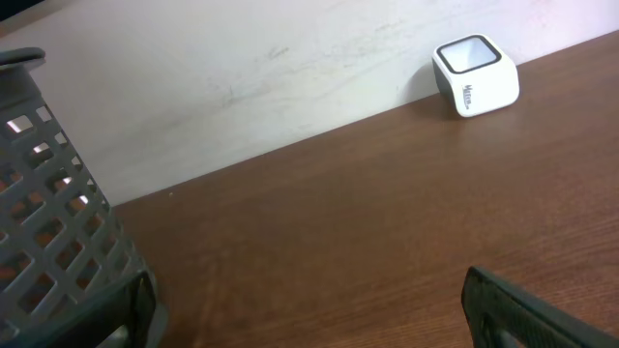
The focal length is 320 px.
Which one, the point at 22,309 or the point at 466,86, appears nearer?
the point at 22,309

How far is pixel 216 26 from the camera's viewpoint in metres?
0.532

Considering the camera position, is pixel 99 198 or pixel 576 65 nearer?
pixel 99 198

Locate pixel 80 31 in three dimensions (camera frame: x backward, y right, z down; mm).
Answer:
(-534, -396, -247)

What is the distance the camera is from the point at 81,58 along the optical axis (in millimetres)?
556

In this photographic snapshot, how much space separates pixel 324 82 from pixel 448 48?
0.216 m

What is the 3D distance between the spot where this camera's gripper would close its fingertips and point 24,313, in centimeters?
21.0

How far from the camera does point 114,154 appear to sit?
653 mm

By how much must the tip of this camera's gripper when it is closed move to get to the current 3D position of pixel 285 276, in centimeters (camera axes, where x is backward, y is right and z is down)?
(-24.5, -2.6, 7.7)

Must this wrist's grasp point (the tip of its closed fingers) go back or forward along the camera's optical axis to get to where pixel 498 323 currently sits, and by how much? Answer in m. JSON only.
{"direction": "back", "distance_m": 0.020}

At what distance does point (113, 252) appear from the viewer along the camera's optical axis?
0.279m

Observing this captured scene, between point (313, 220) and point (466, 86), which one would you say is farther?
point (466, 86)

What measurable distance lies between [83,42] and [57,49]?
5.2 centimetres

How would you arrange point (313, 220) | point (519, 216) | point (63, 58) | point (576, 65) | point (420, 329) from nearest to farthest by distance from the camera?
point (420, 329) < point (519, 216) < point (313, 220) < point (576, 65) < point (63, 58)

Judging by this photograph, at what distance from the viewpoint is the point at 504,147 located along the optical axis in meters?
0.392

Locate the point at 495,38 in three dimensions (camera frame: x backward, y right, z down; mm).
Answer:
(-547, 325, -241)

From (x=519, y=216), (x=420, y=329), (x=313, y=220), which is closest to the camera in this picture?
(x=420, y=329)

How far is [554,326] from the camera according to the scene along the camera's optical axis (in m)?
0.063

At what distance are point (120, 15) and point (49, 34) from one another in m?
0.133

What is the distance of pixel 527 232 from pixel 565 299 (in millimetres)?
69

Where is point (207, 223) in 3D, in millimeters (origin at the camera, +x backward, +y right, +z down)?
(-495, -163, 77)

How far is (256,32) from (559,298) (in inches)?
21.00

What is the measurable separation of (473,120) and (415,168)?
137mm

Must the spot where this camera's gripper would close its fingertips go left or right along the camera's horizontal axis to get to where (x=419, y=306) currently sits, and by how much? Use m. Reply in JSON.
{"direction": "right", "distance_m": 0.091}

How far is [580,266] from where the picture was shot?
240 millimetres

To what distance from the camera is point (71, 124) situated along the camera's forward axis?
2.030 feet

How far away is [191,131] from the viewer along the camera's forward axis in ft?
2.064
